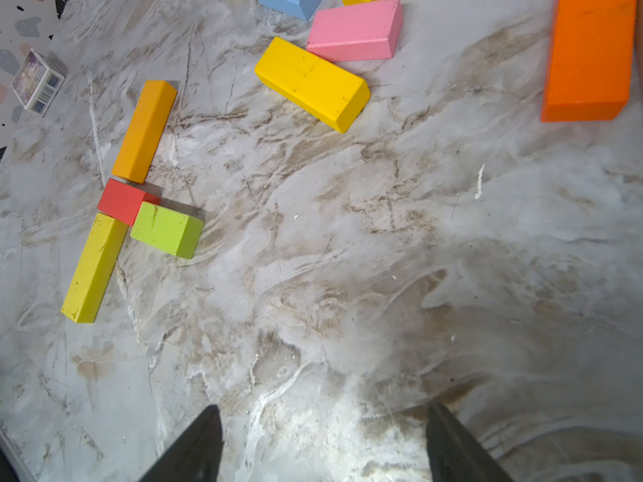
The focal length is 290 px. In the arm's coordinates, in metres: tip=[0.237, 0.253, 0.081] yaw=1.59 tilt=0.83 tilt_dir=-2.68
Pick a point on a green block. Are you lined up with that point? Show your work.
Green block: pixel (167, 230)
Where the gripper would land if lowered straight down: (380, 390)
Gap right in the image ≈ -0.157 m
Gap up in the image ≈ 0.097 m
Image right, in the arm's axes = (cos(yaw), sin(yaw)) = (cos(1.59), sin(1.59)) = (-0.019, 1.000)
Image up, in the arm's axes = (-sin(yaw), cos(yaw)) = (-1.000, -0.019)
Move = gap right * image right + gap up * image up = -0.157 * (-0.019, 1.000) + 0.097 * (-1.000, -0.019) = (-0.094, -0.159) m
New position = tip + move = (0.237, 0.253) + (-0.094, -0.159) = (0.143, 0.094) m
Length of the move = sqrt((-0.094)^2 + (-0.159)^2) = 0.185 m
Lined up (within 0.02 m)? 0.185 >= 0.02, so no
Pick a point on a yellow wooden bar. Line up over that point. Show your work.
Yellow wooden bar: pixel (106, 237)
Where the gripper would land if lowered straight down: (380, 390)
Gap right in the image ≈ -0.235 m
Gap up in the image ≈ 0.102 m
Image right, in the arm's axes = (cos(yaw), sin(yaw)) = (cos(1.59), sin(1.59)) = (-0.019, 1.000)
Image up, in the arm's axes = (-sin(yaw), cos(yaw)) = (-1.000, -0.019)
Move = gap right * image right + gap up * image up = -0.235 * (-0.019, 1.000) + 0.102 * (-1.000, -0.019) = (-0.098, -0.237) m
New position = tip + move = (0.237, 0.253) + (-0.098, -0.237) = (0.139, 0.016) m
Length of the move = sqrt((-0.098)^2 + (-0.237)^2) = 0.256 m
Lined up before the move (within 0.02 m)? 0.256 >= 0.02, so no
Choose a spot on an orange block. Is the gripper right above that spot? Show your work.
Orange block: pixel (591, 48)
Where the gripper would land if lowered straight down: (380, 390)
Gap right in the image ≈ 0.108 m
Gap up in the image ≈ 0.144 m
Image right, in the arm's axes = (cos(yaw), sin(yaw)) = (cos(1.59), sin(1.59)) = (-0.019, 1.000)
Image up, in the arm's axes = (-sin(yaw), cos(yaw)) = (-1.000, -0.019)
Move = gap right * image right + gap up * image up = 0.108 * (-0.019, 1.000) + 0.144 * (-1.000, -0.019) = (-0.146, 0.105) m
New position = tip + move = (0.237, 0.253) + (-0.146, 0.105) = (0.091, 0.358) m
Length of the move = sqrt((-0.146)^2 + 0.105^2) = 0.180 m
Lined up (within 0.02 m)? 0.180 >= 0.02, so no
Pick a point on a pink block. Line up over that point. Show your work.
Pink block: pixel (356, 32)
Where the gripper would land if lowered straight down: (380, 390)
Gap right in the image ≈ -0.002 m
Gap up in the image ≈ 0.201 m
Image right, in the arm's axes = (cos(yaw), sin(yaw)) = (cos(1.59), sin(1.59)) = (-0.019, 1.000)
Image up, in the arm's axes = (-sin(yaw), cos(yaw)) = (-1.000, -0.019)
Move = gap right * image right + gap up * image up = -0.002 * (-0.019, 1.000) + 0.201 * (-1.000, -0.019) = (-0.201, -0.006) m
New position = tip + move = (0.237, 0.253) + (-0.201, -0.006) = (0.036, 0.247) m
Length of the move = sqrt((-0.201)^2 + (-0.006)^2) = 0.201 m
Lined up before the move (within 0.02 m)? 0.201 >= 0.02, so no
